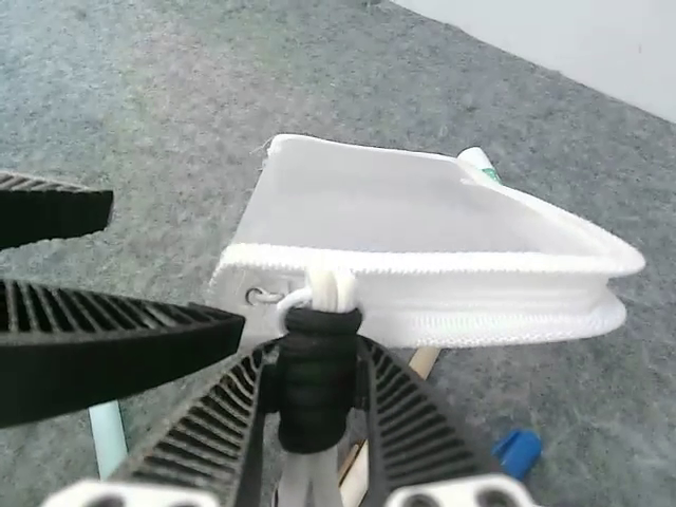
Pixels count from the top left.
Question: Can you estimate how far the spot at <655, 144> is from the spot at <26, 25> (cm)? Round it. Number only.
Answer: 60

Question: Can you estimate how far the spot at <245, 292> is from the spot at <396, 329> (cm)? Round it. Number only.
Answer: 4

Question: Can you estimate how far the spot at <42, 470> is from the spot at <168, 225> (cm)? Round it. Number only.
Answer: 15

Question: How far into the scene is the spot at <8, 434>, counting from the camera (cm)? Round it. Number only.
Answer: 22

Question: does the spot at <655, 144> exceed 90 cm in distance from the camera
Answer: No.

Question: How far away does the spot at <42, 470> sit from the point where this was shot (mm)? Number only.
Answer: 214

